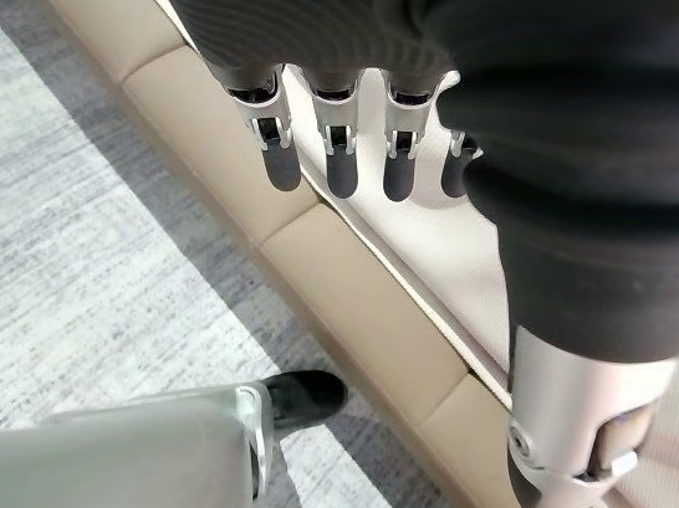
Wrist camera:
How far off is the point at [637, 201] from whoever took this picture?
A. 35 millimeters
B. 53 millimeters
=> B
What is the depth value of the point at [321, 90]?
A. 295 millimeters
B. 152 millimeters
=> B
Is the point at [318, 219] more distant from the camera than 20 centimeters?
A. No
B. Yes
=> B
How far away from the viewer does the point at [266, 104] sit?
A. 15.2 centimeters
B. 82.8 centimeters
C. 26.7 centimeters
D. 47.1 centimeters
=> A
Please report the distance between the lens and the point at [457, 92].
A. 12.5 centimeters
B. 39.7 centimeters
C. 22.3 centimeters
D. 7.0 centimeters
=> D
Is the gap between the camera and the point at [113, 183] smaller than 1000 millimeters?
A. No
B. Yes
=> B
